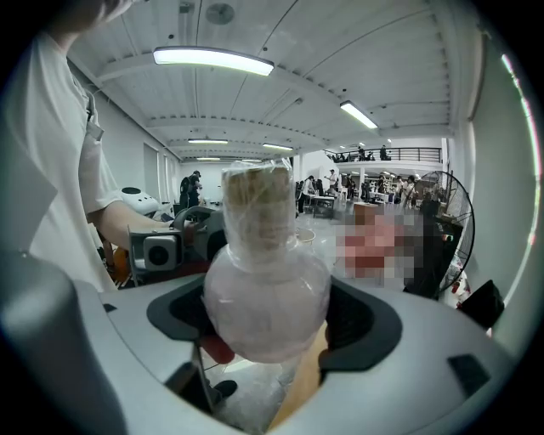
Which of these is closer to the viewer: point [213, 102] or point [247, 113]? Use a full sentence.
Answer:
Looking at point [213, 102] and point [247, 113], what sits nearer the lens is point [213, 102].
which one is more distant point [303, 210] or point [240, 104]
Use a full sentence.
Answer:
Of point [303, 210] and point [240, 104], the one farther from the camera is point [303, 210].
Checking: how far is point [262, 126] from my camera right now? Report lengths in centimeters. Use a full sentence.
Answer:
Point [262, 126] lies at roughly 332 centimetres from the camera.
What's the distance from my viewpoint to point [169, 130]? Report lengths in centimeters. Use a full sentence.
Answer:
The distance from the camera to point [169, 130] is 295 centimetres.
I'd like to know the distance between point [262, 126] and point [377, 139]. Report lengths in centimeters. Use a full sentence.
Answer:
Between point [262, 126] and point [377, 139], the distance is 362 centimetres.
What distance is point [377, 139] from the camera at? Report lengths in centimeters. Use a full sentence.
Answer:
Looking through the camera, point [377, 139] is about 298 centimetres away.
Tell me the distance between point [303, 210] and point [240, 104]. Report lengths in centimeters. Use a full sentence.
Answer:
The actual distance between point [303, 210] and point [240, 104] is close to 488 centimetres.
